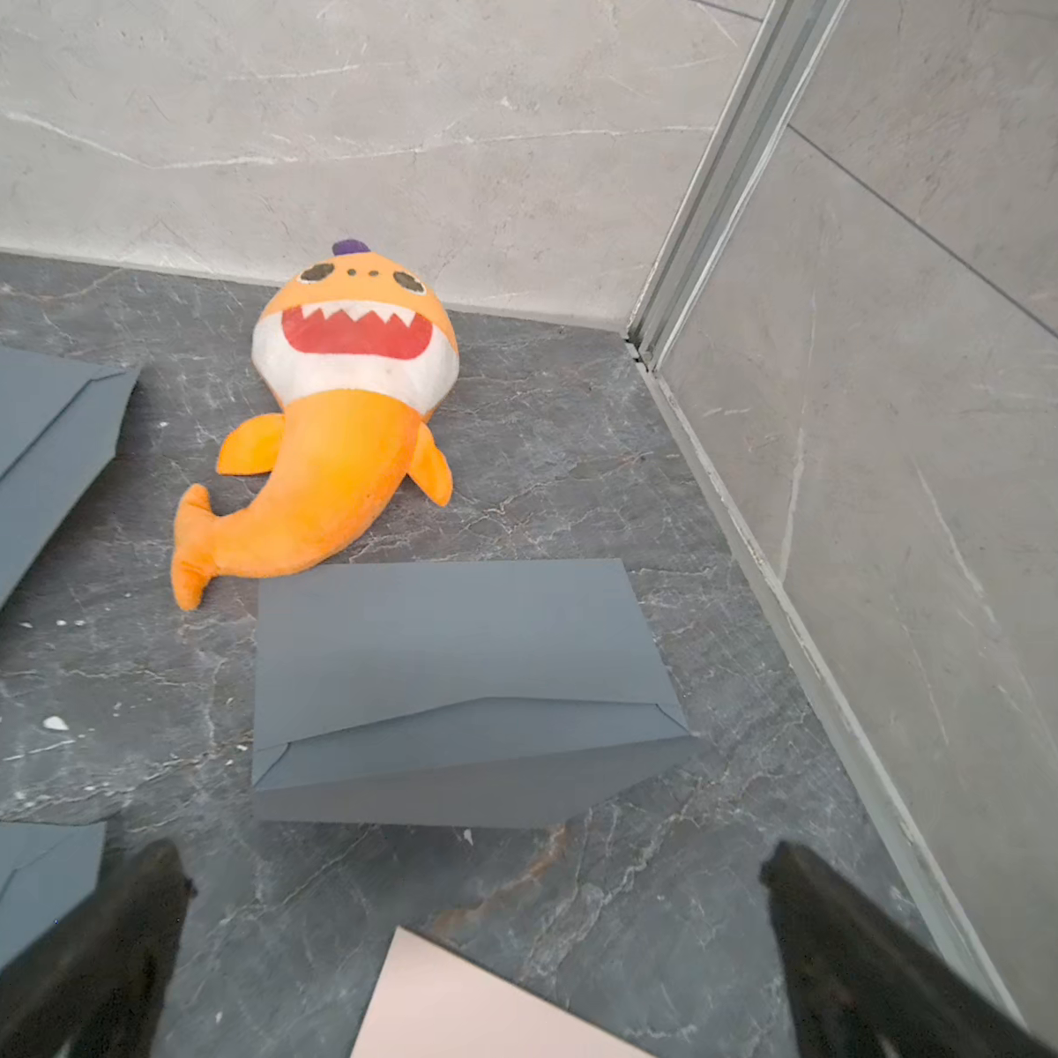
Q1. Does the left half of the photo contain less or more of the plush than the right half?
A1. more

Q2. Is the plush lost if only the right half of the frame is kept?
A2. yes

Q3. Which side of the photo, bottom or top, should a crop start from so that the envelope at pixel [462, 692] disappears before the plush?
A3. bottom

